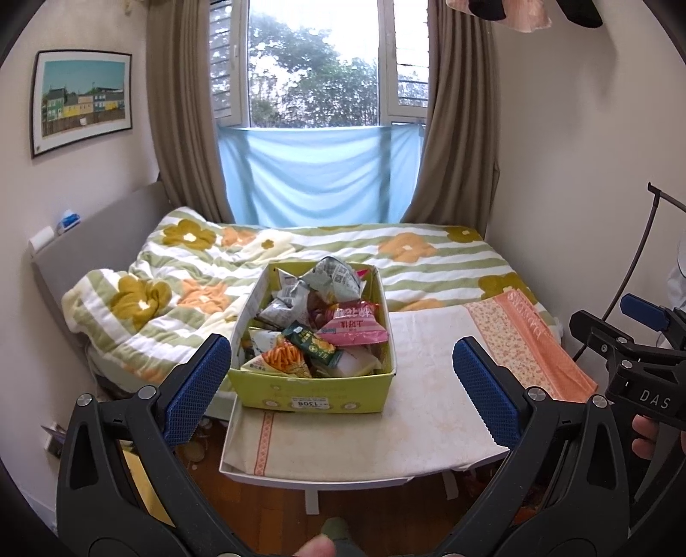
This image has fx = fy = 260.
Subtracting the depth of the yellow-green snack box at 315,385 from that of the spot at pixel 420,360 gives 14.5 centimeters.
The direct distance between the spot at pixel 415,291 and the yellow-green snack box at 315,385 works out to 72.8 centimeters.
In this photo, of the spot at pixel 533,81 and the spot at pixel 373,407, the more distant one is the spot at pixel 533,81.
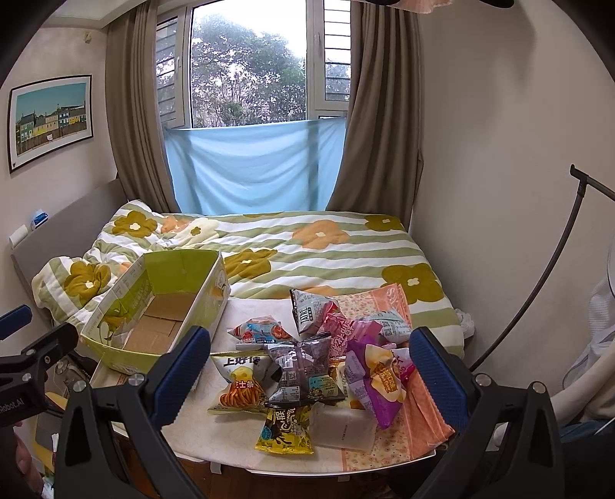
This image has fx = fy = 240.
The direct distance between the grey packet at 303,372 and the purple packet at 375,380 works out to 9.5 centimeters.
In this photo, of the spot at pixel 395,188 and the grey packet at 303,372, the more distant one is the spot at pixel 395,188.
